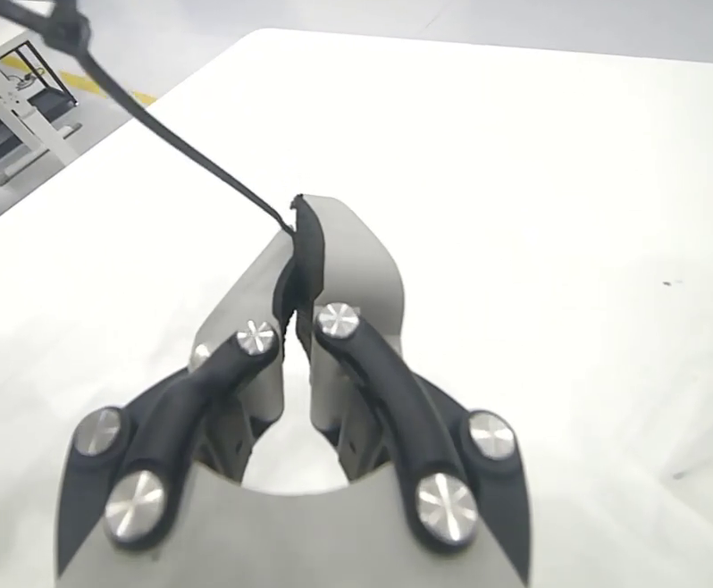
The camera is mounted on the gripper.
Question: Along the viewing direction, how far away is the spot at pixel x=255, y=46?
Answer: 50.4 centimetres

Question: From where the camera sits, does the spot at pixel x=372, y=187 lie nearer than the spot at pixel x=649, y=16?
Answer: yes

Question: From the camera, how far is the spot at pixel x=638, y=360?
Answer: 23.1 centimetres

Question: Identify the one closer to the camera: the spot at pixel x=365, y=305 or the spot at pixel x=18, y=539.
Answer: the spot at pixel x=365, y=305

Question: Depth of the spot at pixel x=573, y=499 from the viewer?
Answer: 20.9 centimetres

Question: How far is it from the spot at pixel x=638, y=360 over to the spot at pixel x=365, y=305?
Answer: 20.0 centimetres

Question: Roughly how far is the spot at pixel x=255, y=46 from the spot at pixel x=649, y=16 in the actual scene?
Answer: 157.9 centimetres

